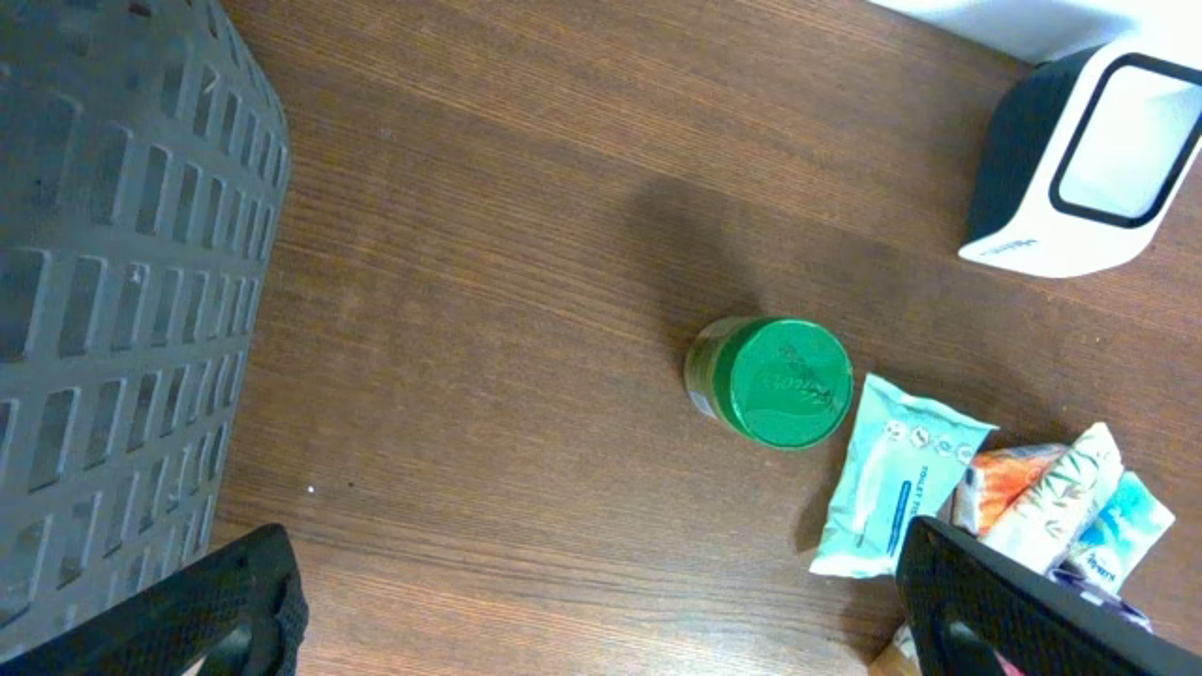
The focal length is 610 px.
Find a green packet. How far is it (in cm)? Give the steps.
Location: (915, 440)
Edge pixels: (856, 576), (931, 400)
Size in pixels = sqrt((931 - 856)^2 + (576 - 400)^2) = 191 px
Physical size: about 12.2 cm
Distance = focal length * physical size / size in pixels = 610 * 12.2 / 191 = 39.0 cm
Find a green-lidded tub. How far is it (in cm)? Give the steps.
Location: (765, 363)
Edge pixels: (742, 433), (798, 320)
Size in pixels = sqrt((798 - 742)^2 + (433 - 320)^2) = 126 px
Physical size: about 6.2 cm
Distance = focal length * physical size / size in pixels = 610 * 6.2 / 126 = 30.0 cm
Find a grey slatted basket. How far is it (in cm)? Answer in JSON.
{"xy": [143, 128], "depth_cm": 17.8}
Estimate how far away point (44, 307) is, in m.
0.15
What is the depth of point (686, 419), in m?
0.38
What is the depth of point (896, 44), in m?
0.40
